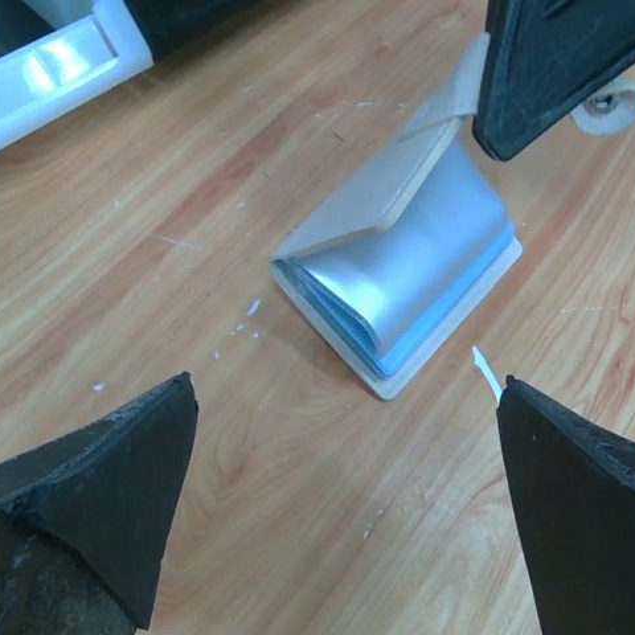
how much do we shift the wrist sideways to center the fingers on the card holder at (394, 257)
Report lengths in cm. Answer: right: 1.6 centimetres
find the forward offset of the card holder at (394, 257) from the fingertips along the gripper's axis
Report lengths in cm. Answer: 6.7 centimetres
